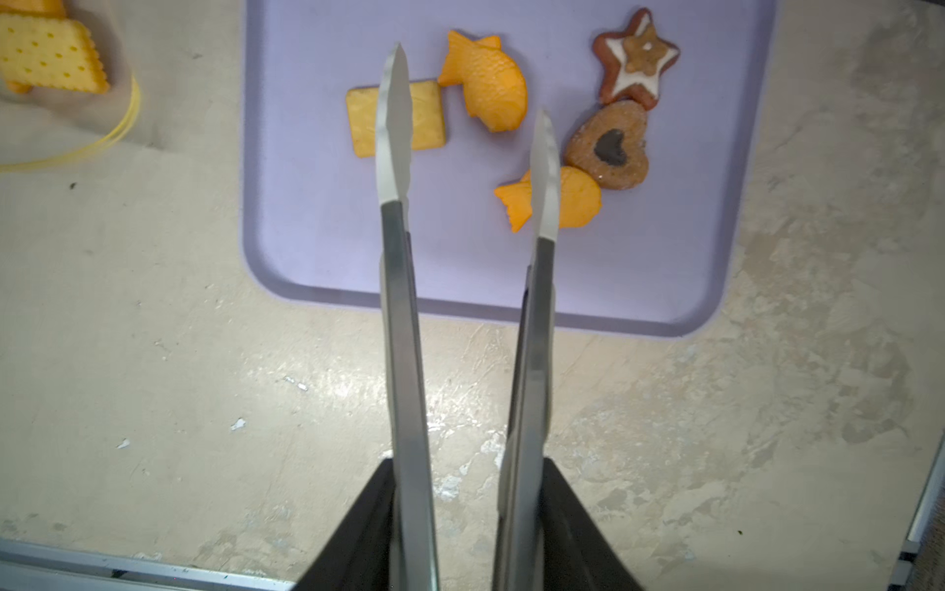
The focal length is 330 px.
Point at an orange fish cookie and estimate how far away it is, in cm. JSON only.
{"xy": [477, 66], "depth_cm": 19.5}
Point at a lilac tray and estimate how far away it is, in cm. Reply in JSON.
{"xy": [641, 267], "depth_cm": 22.7}
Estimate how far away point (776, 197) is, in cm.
22.5
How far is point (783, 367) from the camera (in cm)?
24.1
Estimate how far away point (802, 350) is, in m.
0.240
